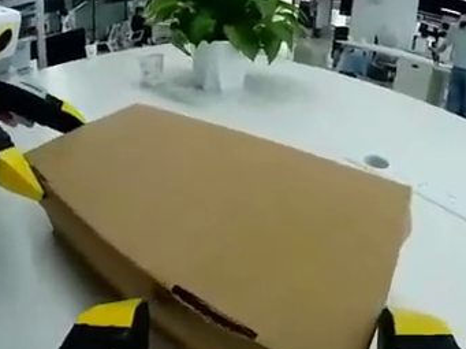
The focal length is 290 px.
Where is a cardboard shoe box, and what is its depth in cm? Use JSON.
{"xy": [258, 245], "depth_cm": 13.1}
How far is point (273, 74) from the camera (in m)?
0.904
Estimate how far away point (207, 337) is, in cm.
11.5
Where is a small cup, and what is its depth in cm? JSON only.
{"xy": [149, 63], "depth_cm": 70.6}
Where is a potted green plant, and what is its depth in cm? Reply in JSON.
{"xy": [226, 19], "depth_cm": 57.1}
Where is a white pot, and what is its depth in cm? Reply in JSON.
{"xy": [219, 66], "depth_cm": 65.5}
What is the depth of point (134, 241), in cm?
13.1
